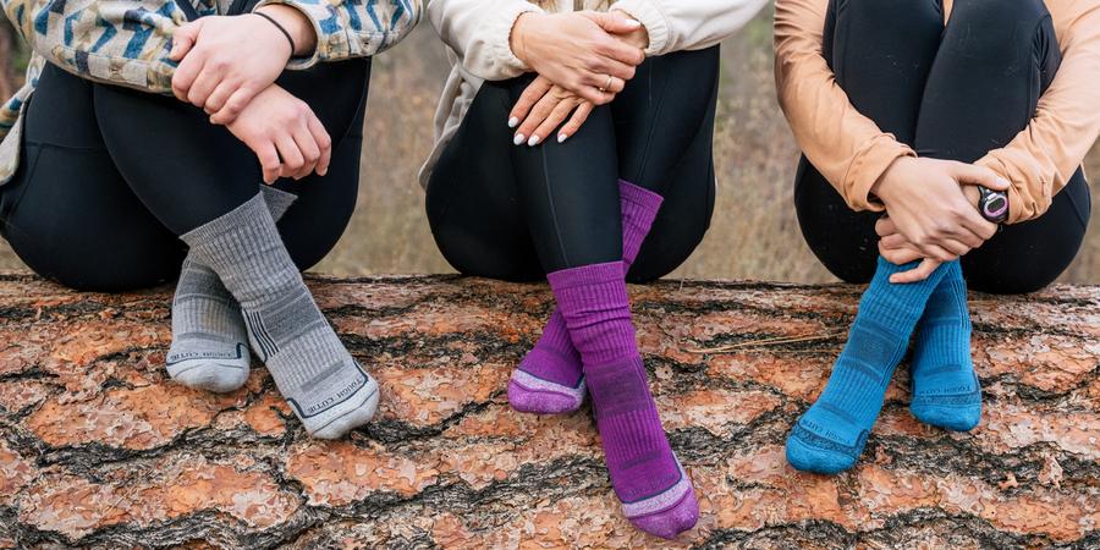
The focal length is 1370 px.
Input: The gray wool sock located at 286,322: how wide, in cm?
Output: 9.1 cm.
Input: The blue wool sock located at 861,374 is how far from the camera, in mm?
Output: 1711 mm.
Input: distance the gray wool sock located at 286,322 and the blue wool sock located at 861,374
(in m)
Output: 0.714 m.
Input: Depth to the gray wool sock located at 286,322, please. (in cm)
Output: 166.3 cm.
